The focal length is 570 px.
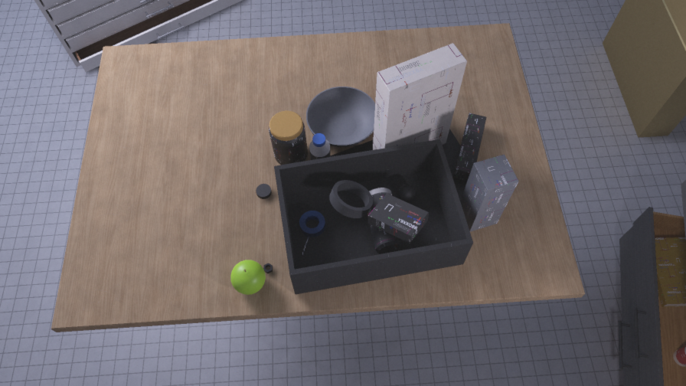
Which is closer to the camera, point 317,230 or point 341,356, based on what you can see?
point 317,230

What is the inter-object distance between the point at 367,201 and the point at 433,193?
18.5 cm

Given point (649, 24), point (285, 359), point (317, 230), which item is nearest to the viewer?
point (317, 230)

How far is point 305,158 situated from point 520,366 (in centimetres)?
113.4

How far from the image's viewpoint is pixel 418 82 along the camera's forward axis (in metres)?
1.141

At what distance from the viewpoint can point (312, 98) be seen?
58.96 inches

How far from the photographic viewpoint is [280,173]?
1268 millimetres

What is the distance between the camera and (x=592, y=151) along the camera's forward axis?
7.787 ft

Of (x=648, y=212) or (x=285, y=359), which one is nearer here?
(x=648, y=212)

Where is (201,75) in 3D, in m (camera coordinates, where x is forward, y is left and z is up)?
(1.541, 0.384, 0.320)

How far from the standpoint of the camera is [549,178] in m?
1.371

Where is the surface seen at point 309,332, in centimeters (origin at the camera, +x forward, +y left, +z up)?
(202.5, 11.9, -49.9)

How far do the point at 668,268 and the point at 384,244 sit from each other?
1106mm

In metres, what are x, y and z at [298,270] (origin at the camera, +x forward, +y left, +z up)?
(1.138, 0.090, -0.156)

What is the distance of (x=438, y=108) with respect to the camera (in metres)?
1.262

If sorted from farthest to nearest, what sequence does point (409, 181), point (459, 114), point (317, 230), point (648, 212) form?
point (648, 212) → point (459, 114) → point (409, 181) → point (317, 230)

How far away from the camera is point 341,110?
4.825 feet

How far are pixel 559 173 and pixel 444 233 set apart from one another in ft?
4.030

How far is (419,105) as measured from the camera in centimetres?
121.6

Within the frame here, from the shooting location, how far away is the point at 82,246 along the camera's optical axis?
51.26 inches

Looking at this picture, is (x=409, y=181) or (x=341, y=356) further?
(x=341, y=356)

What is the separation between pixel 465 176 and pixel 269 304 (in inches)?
21.45

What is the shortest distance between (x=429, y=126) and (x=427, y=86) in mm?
160
